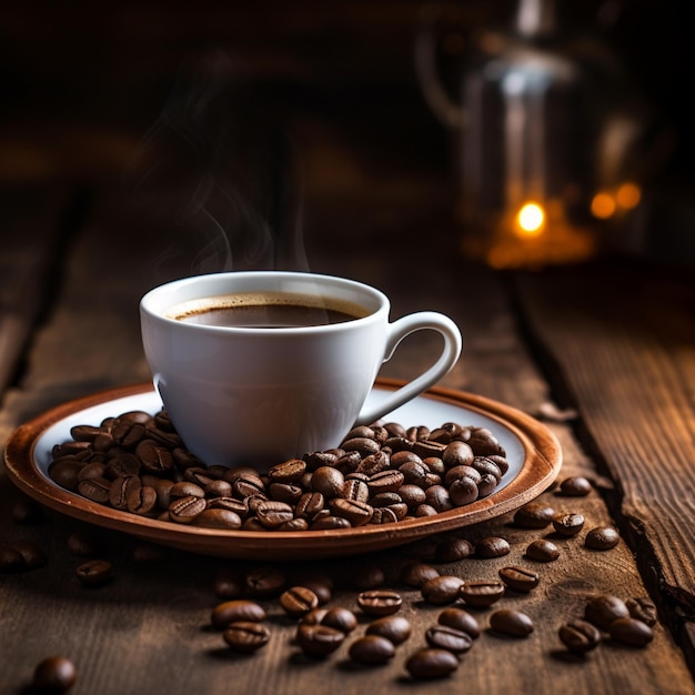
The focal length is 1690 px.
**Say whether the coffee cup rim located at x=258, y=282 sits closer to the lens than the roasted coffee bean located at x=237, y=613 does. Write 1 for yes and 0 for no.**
0

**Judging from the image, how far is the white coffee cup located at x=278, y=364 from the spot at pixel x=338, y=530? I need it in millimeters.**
61 mm

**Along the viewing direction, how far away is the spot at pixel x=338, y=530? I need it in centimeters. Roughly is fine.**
47 cm

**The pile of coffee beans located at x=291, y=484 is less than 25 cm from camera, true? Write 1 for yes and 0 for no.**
0

